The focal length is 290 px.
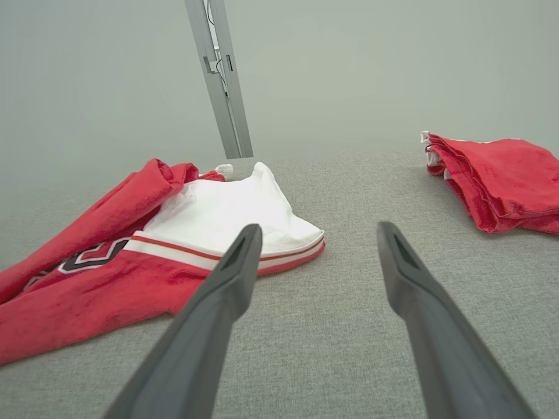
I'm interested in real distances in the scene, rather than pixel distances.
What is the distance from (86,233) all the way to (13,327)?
8.3cm

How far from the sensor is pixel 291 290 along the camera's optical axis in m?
0.23

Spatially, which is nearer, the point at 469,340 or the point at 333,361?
the point at 469,340

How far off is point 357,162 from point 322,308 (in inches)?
10.22

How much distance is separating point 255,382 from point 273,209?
134mm

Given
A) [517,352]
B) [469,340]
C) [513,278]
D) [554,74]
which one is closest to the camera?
[469,340]

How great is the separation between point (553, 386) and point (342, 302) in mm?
139

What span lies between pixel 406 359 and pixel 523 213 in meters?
0.17

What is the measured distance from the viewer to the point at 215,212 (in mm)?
261

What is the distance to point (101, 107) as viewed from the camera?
2.491ft

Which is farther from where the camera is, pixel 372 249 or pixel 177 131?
pixel 177 131

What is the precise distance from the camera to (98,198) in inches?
16.10

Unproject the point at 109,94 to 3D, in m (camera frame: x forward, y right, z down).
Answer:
(0.741, -0.419, -0.285)

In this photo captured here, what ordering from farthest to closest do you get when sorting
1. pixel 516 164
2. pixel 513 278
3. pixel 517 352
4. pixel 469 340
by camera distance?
1. pixel 516 164
2. pixel 513 278
3. pixel 517 352
4. pixel 469 340

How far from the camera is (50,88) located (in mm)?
740

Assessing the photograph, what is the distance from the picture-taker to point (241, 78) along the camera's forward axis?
699mm

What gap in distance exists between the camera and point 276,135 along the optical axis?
0.77 m

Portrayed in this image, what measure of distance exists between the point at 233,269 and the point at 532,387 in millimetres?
202

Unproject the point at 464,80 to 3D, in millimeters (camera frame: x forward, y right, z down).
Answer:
(661, 455, -321)

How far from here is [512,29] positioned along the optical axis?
591 millimetres

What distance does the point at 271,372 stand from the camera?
187mm

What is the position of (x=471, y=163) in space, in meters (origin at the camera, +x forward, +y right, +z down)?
(0.258, 0.184, -0.044)

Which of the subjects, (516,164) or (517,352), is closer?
(517,352)
